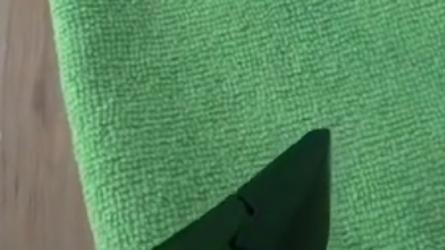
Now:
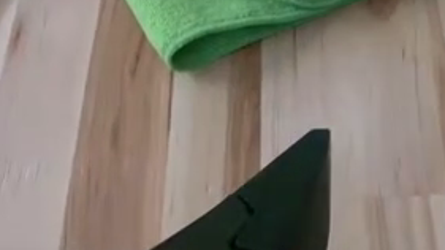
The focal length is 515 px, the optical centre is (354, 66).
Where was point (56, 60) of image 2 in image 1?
out of view
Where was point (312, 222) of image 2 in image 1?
on the gripper
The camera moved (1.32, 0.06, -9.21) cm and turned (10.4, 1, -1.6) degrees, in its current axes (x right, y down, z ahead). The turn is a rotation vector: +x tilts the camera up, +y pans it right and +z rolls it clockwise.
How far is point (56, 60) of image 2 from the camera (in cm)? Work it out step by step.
Same point in image 1: out of view, so can't triangulate
Depth by eye: about 26.1 cm
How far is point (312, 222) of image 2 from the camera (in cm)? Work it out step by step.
Same point in image 1: it moves with the camera, so can't triangulate
Depth by eye: about 8.1 cm
